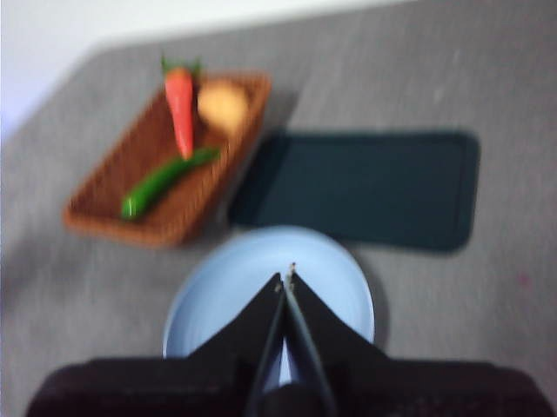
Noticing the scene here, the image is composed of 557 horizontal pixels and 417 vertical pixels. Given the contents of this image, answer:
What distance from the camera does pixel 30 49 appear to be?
40.83 inches

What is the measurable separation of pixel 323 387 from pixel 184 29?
912 mm

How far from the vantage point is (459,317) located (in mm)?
332

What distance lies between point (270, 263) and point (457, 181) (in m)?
0.213

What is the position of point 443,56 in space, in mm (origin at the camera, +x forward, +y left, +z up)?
(531, -212, 204)

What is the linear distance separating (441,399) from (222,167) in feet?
1.363

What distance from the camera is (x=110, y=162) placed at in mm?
523

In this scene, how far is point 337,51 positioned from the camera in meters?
0.617

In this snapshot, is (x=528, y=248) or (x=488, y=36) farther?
(x=488, y=36)

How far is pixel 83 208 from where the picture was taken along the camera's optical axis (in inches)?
19.50

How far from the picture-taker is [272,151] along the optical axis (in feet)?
1.712

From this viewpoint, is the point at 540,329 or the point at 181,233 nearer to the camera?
the point at 540,329

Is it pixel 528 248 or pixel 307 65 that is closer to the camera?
pixel 528 248

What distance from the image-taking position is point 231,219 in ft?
1.555

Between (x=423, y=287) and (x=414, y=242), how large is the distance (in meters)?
0.045

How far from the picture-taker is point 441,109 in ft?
1.556

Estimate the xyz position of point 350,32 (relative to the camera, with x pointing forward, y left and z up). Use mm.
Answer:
(636, -105, 283)
